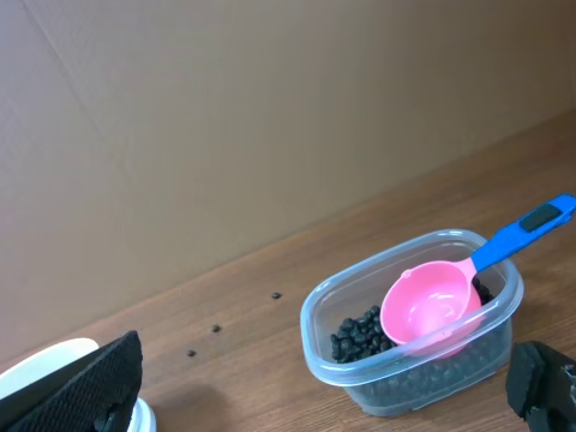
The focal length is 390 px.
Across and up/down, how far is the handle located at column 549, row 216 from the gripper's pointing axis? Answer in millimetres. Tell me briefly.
It's 144 mm right and 37 mm down.
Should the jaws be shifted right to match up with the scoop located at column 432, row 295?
yes
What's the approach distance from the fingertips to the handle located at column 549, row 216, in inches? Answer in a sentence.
Moving straight along its axis, the tool tip reaches the level of the handle located at column 549, row 216 after 6.4 in.
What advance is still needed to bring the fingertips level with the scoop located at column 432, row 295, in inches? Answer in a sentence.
To be level with the scoop located at column 432, row 295, the gripper must still advance 7.0 in.
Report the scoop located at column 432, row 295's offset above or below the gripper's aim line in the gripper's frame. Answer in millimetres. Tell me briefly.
You'd move 110 mm down.
